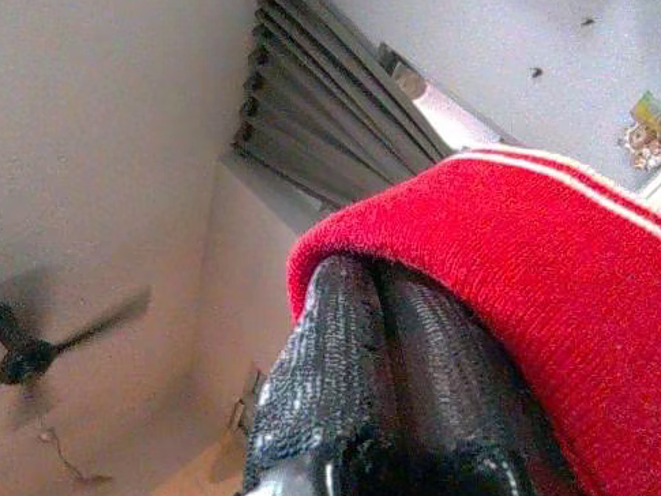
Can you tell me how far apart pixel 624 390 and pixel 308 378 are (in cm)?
3.8

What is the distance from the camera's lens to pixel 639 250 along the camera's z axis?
80 millimetres

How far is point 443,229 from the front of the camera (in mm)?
82

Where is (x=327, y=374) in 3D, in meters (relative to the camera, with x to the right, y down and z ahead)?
(0.000, 0.014, 0.062)

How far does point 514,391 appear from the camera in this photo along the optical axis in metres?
0.07

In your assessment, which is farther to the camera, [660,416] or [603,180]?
[603,180]

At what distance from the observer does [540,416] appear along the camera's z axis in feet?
0.22

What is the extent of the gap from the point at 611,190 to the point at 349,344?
0.06 metres

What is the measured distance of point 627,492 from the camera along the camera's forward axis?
2.51 inches

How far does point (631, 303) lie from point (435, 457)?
35 millimetres

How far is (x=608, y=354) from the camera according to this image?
69 mm

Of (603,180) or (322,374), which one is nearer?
(322,374)

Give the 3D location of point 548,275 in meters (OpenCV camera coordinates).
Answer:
(0.030, 0.004, 0.075)

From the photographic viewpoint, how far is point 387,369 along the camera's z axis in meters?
0.07

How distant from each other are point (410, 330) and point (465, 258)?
0.01 metres

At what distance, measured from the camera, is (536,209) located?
8.5 centimetres

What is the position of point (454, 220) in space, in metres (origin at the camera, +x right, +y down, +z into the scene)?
(0.019, -0.004, 0.083)

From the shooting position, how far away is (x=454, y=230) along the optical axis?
81 millimetres

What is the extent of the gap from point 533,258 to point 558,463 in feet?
0.09
